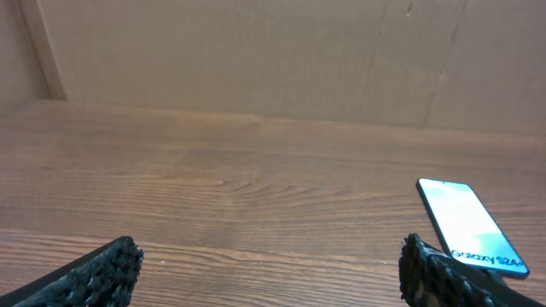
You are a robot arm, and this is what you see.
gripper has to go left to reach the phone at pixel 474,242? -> No
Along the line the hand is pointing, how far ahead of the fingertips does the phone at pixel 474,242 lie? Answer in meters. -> Estimated 0.168 m.
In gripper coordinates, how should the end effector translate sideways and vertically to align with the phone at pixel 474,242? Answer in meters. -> Move the gripper 0.231 m right and 0.158 m down.
